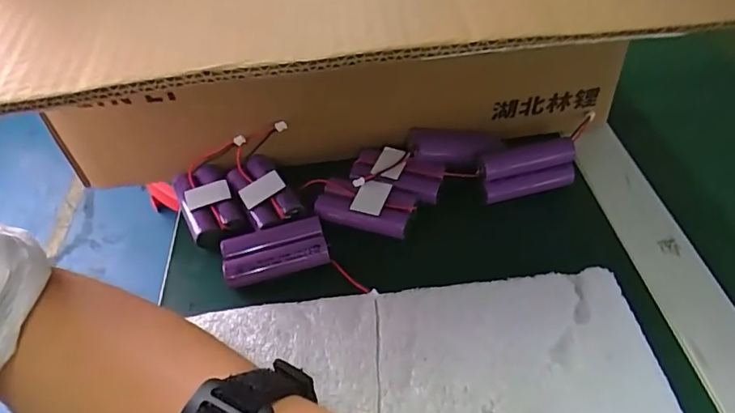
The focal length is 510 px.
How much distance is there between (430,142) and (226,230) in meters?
0.167

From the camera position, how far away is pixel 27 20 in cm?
27.6

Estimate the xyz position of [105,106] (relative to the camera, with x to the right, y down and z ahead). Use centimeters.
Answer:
(-17.3, -6.6, 33.6)

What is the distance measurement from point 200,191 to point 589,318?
10.46 inches

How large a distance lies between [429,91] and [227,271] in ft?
0.567

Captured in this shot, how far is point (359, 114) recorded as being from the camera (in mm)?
346

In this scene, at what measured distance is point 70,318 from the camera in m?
0.241

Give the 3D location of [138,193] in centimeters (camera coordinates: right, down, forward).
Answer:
(-64.0, -3.7, 142.1)

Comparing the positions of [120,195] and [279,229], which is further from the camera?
[120,195]

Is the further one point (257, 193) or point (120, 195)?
point (120, 195)

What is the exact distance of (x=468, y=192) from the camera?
14.11 inches

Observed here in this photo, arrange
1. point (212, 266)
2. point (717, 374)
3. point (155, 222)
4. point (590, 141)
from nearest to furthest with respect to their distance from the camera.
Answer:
point (717, 374)
point (212, 266)
point (590, 141)
point (155, 222)

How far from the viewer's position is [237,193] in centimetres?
36.0

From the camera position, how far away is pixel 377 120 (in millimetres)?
354

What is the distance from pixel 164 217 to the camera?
142.4 cm

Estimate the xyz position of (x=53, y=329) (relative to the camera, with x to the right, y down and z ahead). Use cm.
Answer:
(-14.7, 5.7, 23.8)

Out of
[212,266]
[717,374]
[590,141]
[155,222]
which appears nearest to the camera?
[717,374]

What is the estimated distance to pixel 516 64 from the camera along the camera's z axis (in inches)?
13.01

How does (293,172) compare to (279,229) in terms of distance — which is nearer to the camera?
(279,229)

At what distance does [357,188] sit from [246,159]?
0.303 ft

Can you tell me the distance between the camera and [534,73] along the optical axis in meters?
0.346

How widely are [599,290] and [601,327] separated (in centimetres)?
2.5

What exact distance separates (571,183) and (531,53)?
0.096 metres
